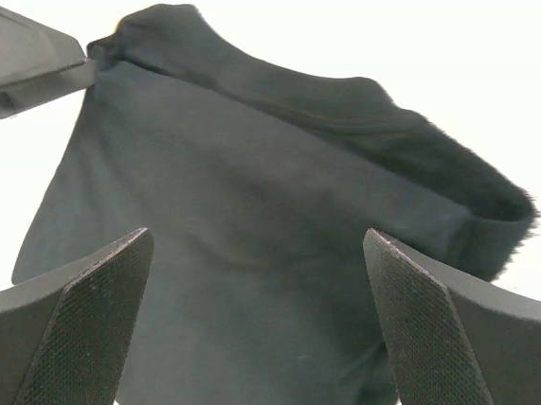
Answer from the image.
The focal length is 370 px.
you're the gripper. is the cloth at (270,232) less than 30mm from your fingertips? No.
